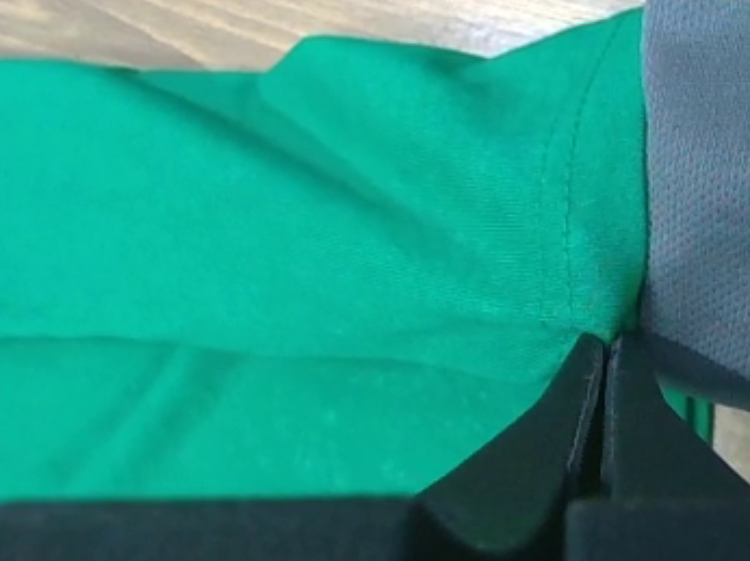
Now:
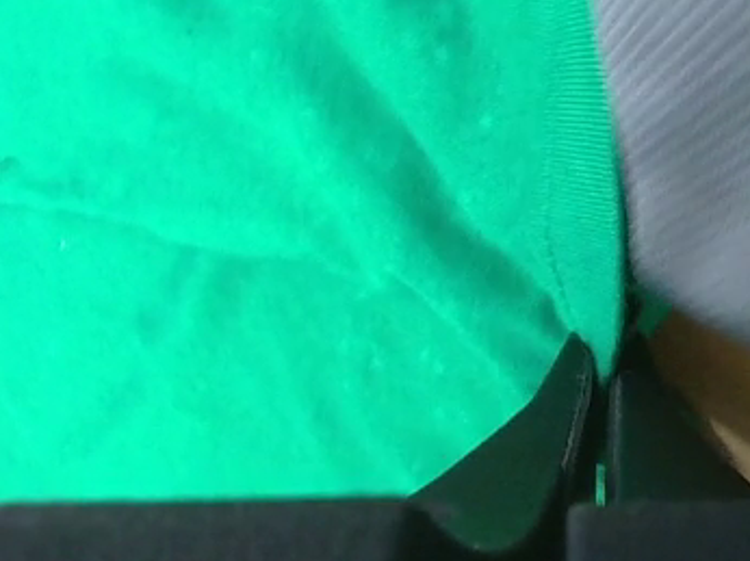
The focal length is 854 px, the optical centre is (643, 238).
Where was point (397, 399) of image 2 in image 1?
hidden
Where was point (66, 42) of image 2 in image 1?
[49, 195]
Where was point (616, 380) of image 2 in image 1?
on the gripper
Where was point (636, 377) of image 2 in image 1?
on the gripper
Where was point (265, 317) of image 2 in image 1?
[211, 450]
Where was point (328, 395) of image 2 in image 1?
hidden
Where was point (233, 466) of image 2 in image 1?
out of view
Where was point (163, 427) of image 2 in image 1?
out of view
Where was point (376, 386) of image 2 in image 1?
hidden
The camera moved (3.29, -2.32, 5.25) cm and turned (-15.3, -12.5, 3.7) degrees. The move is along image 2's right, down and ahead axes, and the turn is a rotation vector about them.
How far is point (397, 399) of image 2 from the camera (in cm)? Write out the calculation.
Same point in image 1: hidden, so can't triangulate
Estimated depth ≈ 19.7 cm
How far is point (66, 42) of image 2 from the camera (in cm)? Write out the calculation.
Same point in image 1: (49, 195)
Lens distortion: too large to triangulate
Estimated depth ≈ 23.7 cm
